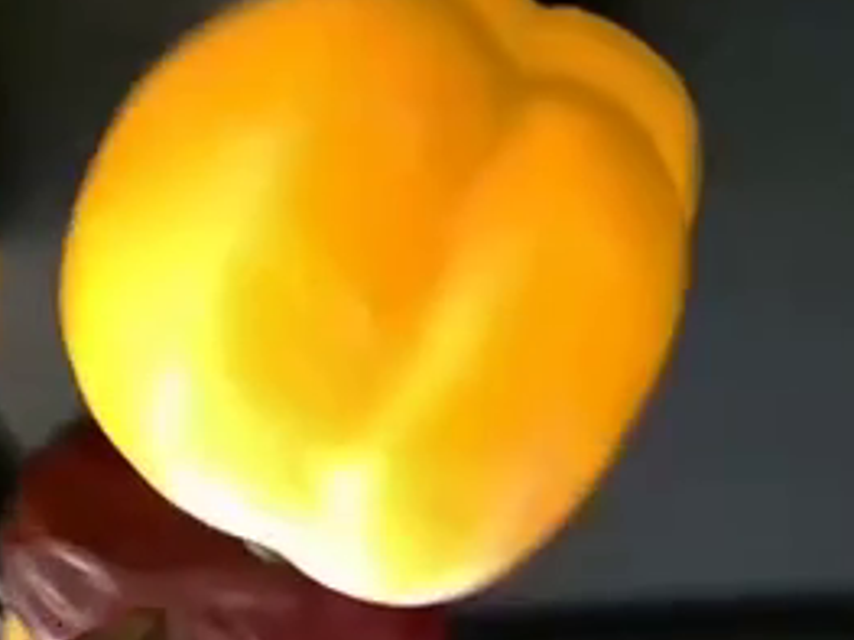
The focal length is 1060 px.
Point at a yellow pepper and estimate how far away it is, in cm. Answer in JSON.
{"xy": [375, 245], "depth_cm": 10.8}
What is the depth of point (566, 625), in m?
0.295
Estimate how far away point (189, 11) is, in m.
0.151
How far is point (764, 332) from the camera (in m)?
0.199
